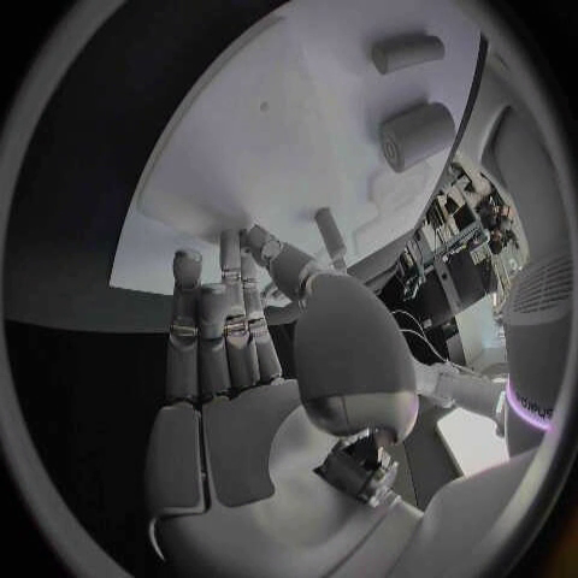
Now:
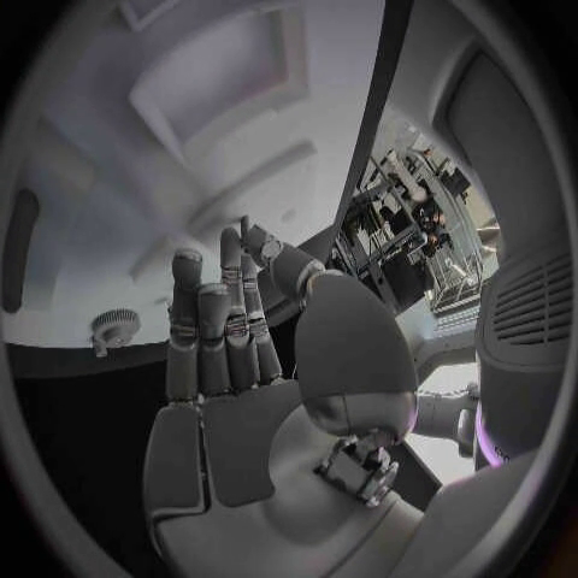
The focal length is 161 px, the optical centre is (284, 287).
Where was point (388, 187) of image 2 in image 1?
[452, 181]
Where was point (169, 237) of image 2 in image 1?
[345, 236]
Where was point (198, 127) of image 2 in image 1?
[382, 195]
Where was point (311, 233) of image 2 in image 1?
[399, 235]
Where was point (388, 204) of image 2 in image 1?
[453, 197]
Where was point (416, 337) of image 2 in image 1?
[476, 344]
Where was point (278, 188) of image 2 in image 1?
[395, 215]
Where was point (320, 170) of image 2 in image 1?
[414, 204]
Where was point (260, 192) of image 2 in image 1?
[388, 217]
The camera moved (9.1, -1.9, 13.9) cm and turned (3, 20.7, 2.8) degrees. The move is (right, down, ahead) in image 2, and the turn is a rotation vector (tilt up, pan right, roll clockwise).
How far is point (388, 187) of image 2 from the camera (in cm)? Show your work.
Same point in image 1: (452, 181)
Lens distortion: too large to triangulate
Estimated depth ~ 100.3 cm
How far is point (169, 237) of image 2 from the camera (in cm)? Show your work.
Same point in image 1: (345, 236)
Lens distortion: too large to triangulate
Estimated depth ~ 10.4 cm
